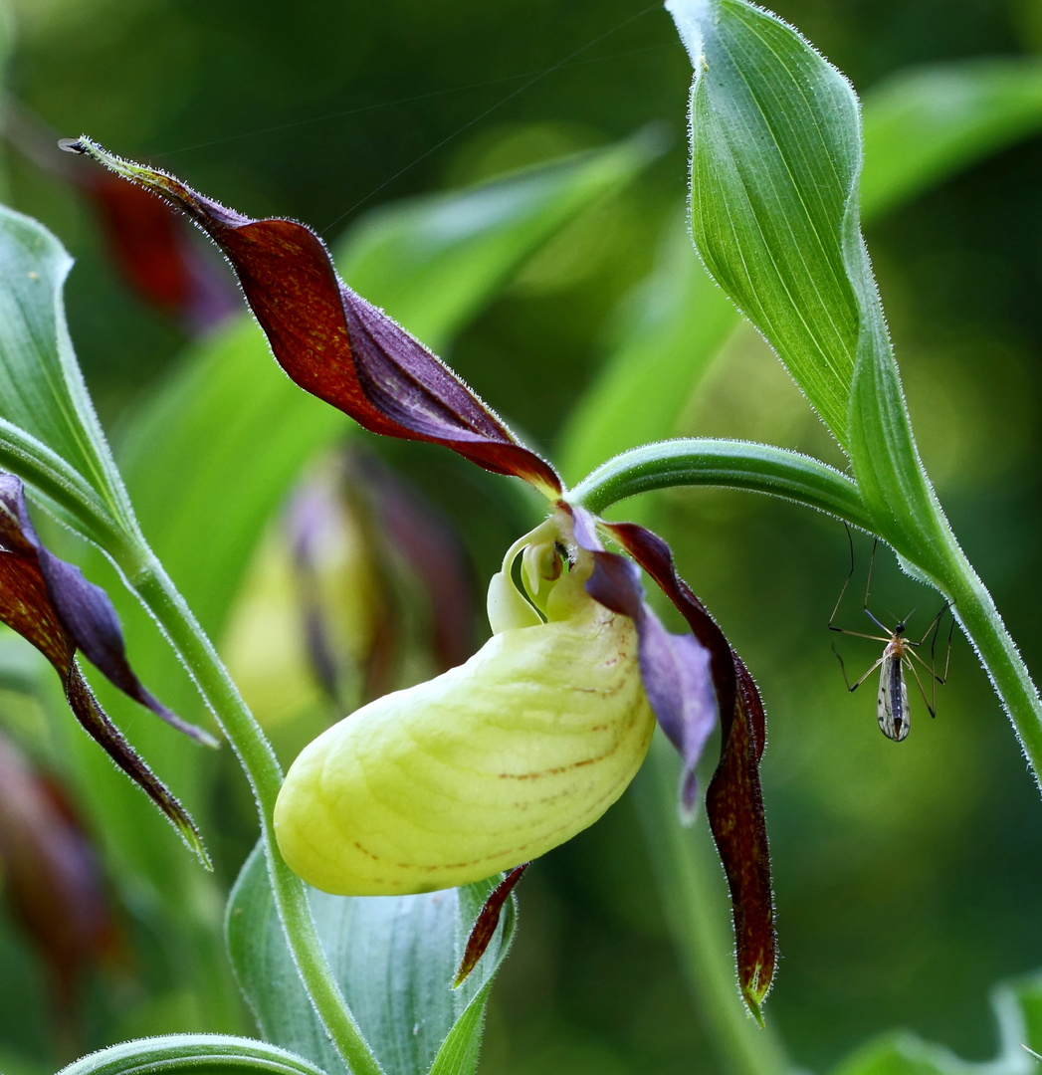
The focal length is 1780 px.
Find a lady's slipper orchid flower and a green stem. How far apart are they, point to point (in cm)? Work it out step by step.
Lady's slipper orchid flower: pixel (534, 667), depth ≈ 16.8 cm
Green stem: pixel (723, 473), depth ≈ 16.5 cm
Difference across the image ≈ 2.5 cm
Depth difference = 16.8 − 16.5 = 0.3 cm
Distance = √(difference across the image² + depth difference²) = √(2.5² + 0.3²) = 2.5 cm
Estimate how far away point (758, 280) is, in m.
0.17
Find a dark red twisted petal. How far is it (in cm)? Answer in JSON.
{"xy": [729, 775], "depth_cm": 16.1}
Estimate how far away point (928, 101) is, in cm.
29.9
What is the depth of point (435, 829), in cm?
15.8
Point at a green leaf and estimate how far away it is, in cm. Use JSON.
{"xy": [288, 427], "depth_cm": 26.4}
